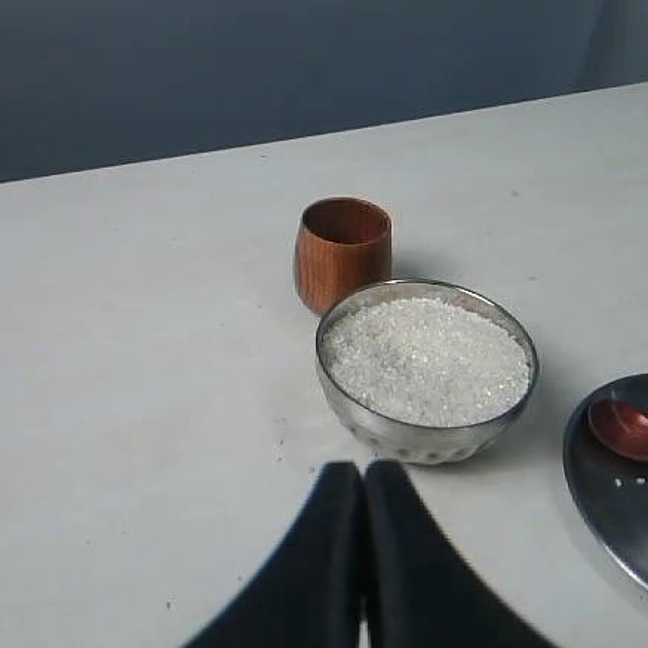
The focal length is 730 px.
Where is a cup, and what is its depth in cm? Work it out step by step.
Pixel: (358, 223)
Edges: (295, 255), (390, 255)
Size in the image = 390 − 295 = 95 px
True size ≈ 7.0 cm
Depth = focal length × true size / size in the image = 730 × 7.0 / 95 = 53.8 cm
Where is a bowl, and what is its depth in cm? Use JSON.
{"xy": [401, 441], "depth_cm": 41.7}
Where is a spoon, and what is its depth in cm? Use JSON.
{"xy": [620, 426], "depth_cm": 48.6}
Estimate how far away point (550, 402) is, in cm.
52.2
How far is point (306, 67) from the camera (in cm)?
103.3
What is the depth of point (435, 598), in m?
0.077
